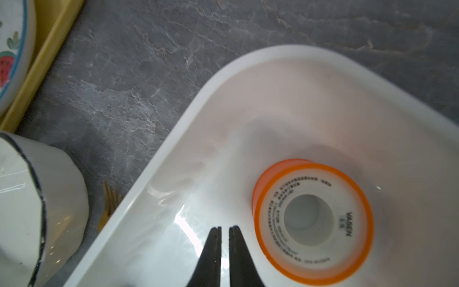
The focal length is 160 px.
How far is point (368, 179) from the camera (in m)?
0.116
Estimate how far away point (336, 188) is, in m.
0.099
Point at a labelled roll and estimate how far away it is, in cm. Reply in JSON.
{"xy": [311, 209], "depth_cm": 11.8}
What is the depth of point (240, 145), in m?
0.130
